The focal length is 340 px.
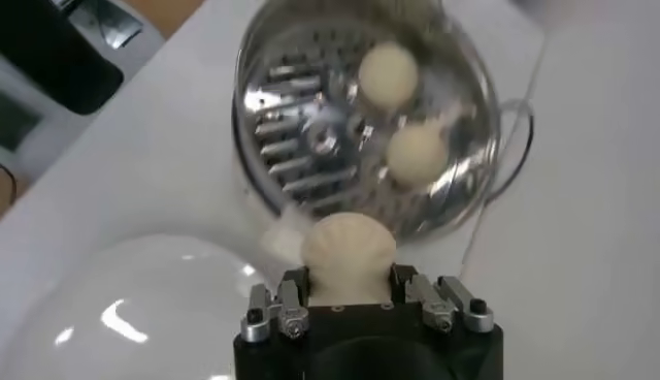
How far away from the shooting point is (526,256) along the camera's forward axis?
0.654m

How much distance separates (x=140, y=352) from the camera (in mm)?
420

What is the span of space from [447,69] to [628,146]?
44.8cm

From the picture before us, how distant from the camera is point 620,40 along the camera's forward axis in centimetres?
61.3

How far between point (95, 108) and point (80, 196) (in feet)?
1.914

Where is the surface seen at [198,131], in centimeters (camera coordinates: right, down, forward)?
(-19.7, -9.4, 49.6)

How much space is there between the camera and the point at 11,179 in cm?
82.0

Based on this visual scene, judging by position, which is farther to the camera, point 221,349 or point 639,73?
point 639,73

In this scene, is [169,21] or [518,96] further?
[169,21]

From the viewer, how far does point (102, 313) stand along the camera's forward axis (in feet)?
1.350

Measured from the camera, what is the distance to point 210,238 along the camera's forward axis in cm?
47.6

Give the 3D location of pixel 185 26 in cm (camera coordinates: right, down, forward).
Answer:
(-22.5, -25.8, 51.4)

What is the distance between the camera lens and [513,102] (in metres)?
0.714

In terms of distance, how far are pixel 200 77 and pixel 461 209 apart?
0.415 meters

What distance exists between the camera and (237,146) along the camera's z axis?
1.175 feet

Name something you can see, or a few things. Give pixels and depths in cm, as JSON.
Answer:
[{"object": "steamer", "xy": [288, 155], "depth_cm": 37.9}]

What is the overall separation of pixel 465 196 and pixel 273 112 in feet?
0.766

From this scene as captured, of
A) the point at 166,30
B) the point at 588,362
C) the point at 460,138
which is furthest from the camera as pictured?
the point at 166,30
